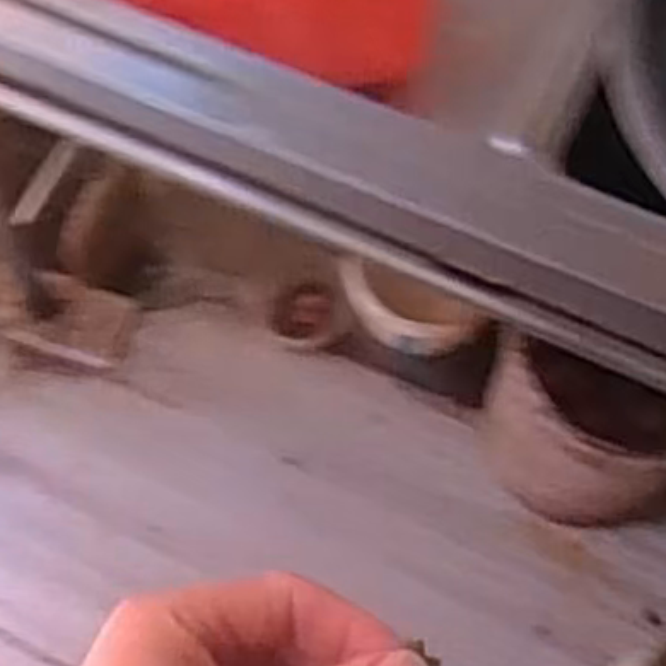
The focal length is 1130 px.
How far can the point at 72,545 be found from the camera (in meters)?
1.46

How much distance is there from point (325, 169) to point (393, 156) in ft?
0.16

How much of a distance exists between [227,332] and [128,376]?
0.15 meters

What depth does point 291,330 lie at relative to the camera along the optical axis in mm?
1539

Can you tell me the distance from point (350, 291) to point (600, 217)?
0.72 m

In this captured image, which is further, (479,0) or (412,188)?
(479,0)

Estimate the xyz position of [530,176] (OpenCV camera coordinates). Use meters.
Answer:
(0.138, -0.110, 0.805)

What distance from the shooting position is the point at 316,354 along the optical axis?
152.1cm

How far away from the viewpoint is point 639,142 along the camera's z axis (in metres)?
0.81

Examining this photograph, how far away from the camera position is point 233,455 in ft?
4.96

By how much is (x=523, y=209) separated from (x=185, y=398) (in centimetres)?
82.2

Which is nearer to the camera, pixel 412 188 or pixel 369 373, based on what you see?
pixel 412 188

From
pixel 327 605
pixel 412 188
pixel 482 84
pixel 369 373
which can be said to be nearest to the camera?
pixel 327 605

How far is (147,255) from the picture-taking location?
1626 mm

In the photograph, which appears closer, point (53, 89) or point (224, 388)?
point (53, 89)

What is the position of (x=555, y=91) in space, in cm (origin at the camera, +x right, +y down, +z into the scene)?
(16.3, -17.7, 84.1)

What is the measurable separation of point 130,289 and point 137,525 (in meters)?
0.36

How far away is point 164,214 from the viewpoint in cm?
161.1

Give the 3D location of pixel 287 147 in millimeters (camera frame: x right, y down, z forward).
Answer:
(-33, -134, 817)

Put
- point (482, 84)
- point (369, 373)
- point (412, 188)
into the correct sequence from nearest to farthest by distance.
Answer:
1. point (412, 188)
2. point (482, 84)
3. point (369, 373)

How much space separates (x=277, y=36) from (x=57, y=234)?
755 millimetres

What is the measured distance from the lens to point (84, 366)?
1.57 metres

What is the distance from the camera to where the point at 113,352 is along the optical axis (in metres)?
1.57
